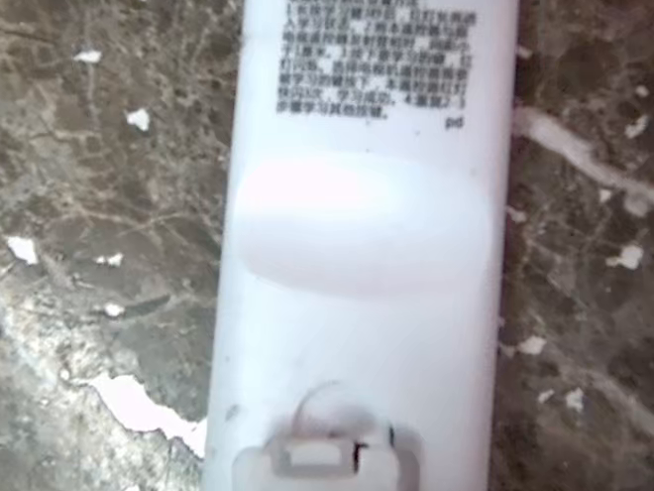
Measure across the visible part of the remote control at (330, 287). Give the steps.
True size ≈ 4.6 cm
Edges: (220, 278), (497, 303)
Size in pixels = √((497 − 220)² + (303 − 278)²) = 278 px
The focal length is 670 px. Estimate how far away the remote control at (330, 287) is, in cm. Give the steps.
Distance from the camera = focal length × true size / size in pixels = 670 × 4.6 / 278 = 11.1 cm
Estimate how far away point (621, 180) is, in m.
0.127
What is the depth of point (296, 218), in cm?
11.1
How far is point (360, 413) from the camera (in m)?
0.107
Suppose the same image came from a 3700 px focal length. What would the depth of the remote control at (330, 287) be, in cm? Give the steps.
Distance from the camera = focal length × true size / size in pixels = 3700 × 4.6 / 278 = 61.2 cm
